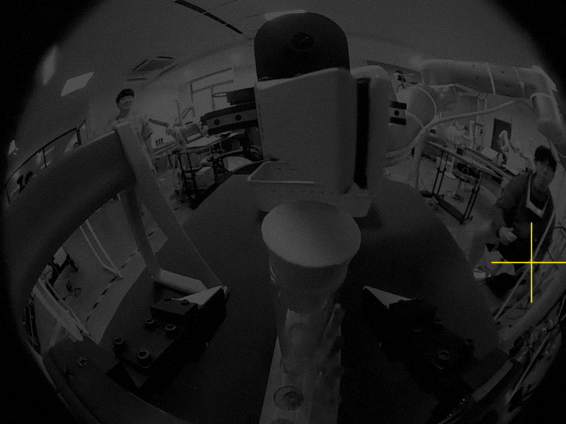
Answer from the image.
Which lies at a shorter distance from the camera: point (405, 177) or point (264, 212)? point (264, 212)
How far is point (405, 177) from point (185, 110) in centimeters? approx. 371.1 cm
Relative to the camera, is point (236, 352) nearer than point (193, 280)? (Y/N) Y
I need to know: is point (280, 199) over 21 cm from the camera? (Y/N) Y
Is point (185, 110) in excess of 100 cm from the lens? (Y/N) Y
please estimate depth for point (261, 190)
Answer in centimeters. approx. 41.6 cm
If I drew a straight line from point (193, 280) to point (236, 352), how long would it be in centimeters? approx. 14.3 cm
